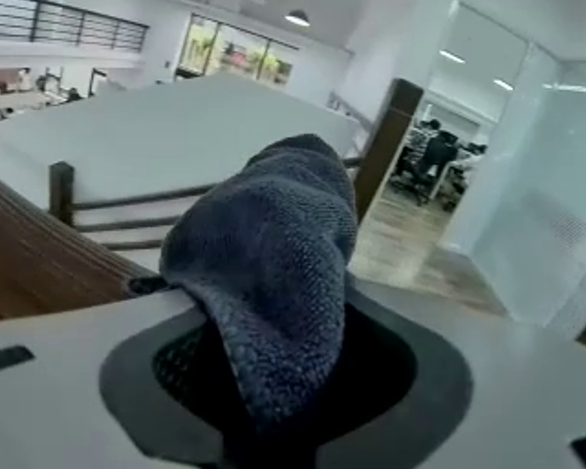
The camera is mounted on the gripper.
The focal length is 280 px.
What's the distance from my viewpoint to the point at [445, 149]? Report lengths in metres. 3.27 metres
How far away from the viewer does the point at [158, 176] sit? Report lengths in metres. 1.60 metres
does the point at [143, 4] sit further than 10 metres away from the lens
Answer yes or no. no
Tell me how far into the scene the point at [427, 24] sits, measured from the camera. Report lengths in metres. 1.64 metres
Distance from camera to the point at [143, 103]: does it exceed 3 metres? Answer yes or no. no
